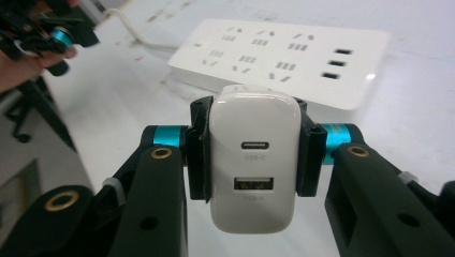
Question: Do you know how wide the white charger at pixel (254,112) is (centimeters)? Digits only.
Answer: 3.4

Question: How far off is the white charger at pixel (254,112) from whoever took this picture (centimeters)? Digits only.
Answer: 8.9

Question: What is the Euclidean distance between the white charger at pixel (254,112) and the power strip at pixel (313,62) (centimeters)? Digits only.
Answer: 13.7

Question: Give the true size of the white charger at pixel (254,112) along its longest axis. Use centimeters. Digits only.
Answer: 6.3

